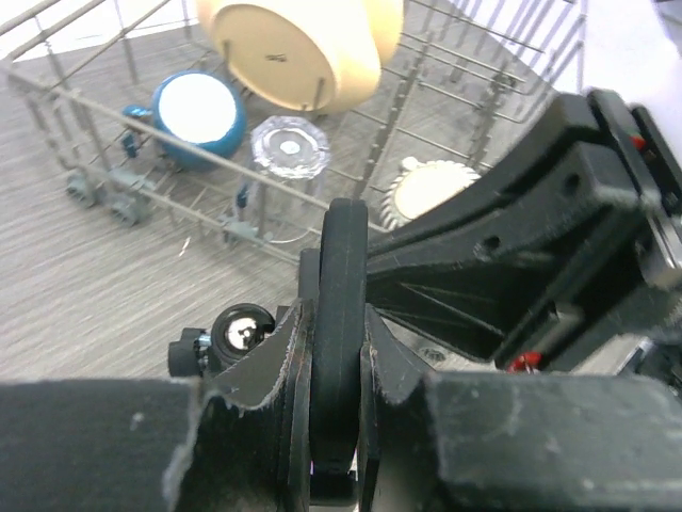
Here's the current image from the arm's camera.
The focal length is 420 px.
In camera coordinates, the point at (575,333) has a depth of 14.7 cm.
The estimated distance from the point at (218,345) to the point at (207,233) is 29.0 cm.
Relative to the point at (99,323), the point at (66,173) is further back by 6.7 cm.
